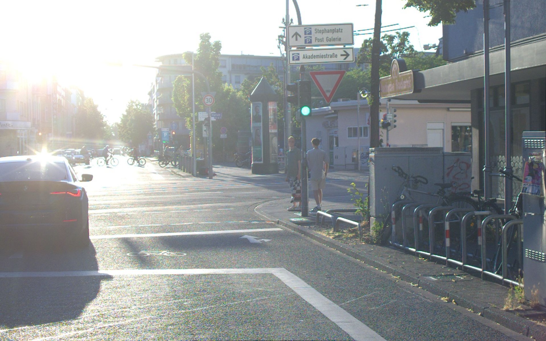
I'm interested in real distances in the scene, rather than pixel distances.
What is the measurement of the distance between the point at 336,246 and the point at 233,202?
40.8 ft

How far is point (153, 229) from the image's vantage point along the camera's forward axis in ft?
62.6

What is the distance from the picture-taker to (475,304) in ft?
31.2

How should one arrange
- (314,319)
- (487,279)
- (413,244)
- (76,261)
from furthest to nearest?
1. (413,244)
2. (76,261)
3. (487,279)
4. (314,319)

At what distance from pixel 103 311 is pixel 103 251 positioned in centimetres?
564

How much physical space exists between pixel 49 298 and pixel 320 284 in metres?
3.15

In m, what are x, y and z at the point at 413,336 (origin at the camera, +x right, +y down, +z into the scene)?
(1.19, 1.41, 8.17)

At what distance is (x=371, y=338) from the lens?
816 cm

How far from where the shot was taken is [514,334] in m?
8.39

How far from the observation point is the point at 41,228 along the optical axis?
14189 mm

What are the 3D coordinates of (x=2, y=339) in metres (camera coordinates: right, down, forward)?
(-2.23, 1.42, 8.08)

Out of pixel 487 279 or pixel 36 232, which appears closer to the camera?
pixel 487 279

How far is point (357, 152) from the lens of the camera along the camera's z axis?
57709 millimetres

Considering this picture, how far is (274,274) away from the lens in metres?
12.2

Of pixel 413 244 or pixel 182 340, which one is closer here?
pixel 182 340

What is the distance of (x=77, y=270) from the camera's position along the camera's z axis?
41.3ft

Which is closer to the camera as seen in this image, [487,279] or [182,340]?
[182,340]

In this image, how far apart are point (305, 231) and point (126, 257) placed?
551 cm

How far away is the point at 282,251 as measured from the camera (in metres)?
15.1

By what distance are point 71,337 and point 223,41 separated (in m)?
52.2

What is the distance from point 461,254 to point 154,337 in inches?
231

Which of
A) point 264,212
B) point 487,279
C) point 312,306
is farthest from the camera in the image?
point 264,212

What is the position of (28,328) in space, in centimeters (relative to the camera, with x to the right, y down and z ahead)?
(-210, 139, 844)
